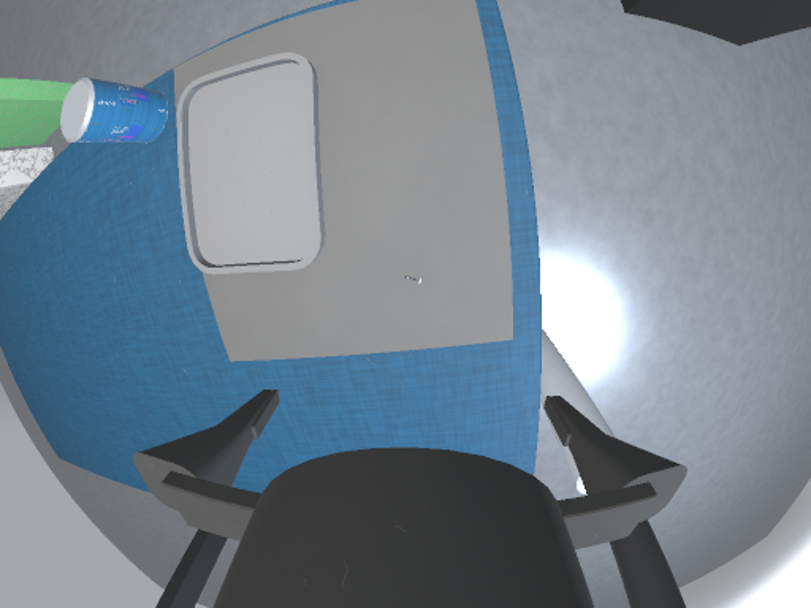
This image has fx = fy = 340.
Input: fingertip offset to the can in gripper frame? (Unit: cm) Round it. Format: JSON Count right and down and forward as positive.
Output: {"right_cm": -29, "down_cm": -19, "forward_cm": 13}
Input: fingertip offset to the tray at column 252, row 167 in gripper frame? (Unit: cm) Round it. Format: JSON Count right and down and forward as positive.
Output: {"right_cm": -16, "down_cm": -11, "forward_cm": 22}
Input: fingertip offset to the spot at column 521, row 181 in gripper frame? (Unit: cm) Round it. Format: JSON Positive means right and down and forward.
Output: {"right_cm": 10, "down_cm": -9, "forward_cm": 21}
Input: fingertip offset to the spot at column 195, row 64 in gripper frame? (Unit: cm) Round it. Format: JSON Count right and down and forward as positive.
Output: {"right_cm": -25, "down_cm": -25, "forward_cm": 22}
